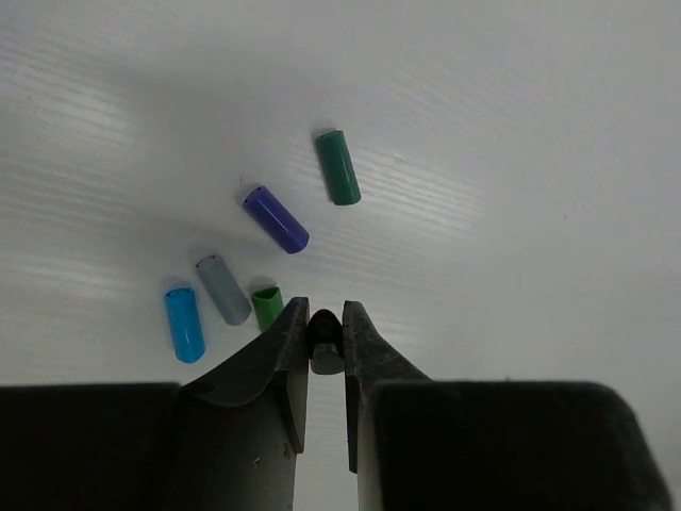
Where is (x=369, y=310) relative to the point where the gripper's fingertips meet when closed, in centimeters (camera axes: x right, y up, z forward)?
(1.9, -0.8, 6.1)

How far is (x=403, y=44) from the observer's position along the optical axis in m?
0.175

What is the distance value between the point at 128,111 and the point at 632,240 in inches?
11.37

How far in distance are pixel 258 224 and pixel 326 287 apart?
0.045 m

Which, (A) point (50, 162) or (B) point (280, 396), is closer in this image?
(B) point (280, 396)

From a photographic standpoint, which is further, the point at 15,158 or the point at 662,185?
the point at 662,185

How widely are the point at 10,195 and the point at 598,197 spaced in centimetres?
28.3

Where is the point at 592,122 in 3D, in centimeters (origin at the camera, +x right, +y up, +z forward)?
(13.4, 7.5, 22.3)

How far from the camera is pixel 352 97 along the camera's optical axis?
174mm

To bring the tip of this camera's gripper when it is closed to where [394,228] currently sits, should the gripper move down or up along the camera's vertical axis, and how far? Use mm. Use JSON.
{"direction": "up", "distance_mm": 32}

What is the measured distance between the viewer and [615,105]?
0.738 ft

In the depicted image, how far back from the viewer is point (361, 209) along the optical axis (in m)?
0.191

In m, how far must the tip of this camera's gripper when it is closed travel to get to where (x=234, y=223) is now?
0.056

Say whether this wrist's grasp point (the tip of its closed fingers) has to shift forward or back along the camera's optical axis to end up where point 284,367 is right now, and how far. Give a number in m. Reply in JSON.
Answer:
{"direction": "back", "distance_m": 0.064}

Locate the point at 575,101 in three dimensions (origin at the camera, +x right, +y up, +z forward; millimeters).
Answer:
(120, 83, 214)

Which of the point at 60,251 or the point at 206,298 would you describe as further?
the point at 206,298

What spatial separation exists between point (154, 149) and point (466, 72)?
5.44 inches

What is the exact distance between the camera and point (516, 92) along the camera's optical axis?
20.1 cm

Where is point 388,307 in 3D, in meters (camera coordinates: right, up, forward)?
(0.023, -0.023, 0.214)

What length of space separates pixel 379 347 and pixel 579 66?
0.197 metres

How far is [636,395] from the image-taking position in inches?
12.63

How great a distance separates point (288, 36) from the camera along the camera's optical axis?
159 mm

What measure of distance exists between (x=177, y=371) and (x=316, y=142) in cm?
11.7

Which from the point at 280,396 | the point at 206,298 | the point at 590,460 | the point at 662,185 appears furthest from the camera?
the point at 662,185

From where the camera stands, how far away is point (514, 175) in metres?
0.215

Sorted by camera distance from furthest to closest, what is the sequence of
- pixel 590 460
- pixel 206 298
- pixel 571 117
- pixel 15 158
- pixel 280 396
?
1. pixel 571 117
2. pixel 206 298
3. pixel 15 158
4. pixel 280 396
5. pixel 590 460

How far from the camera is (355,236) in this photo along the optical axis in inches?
7.67
